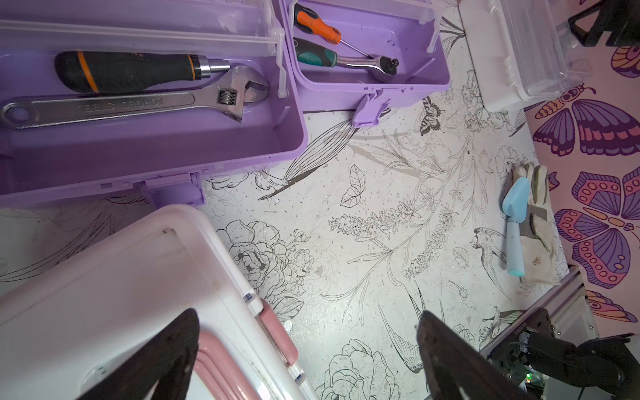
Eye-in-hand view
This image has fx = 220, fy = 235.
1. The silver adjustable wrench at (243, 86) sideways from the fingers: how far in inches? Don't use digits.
left: three inches
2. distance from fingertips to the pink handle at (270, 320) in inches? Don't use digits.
four inches
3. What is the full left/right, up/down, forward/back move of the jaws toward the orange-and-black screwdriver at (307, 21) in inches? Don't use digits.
left: zero inches, up: six inches, forward: thirteen inches
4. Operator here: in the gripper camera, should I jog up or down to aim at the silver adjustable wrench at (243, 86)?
up
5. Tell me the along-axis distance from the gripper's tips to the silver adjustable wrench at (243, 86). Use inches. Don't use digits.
ten inches
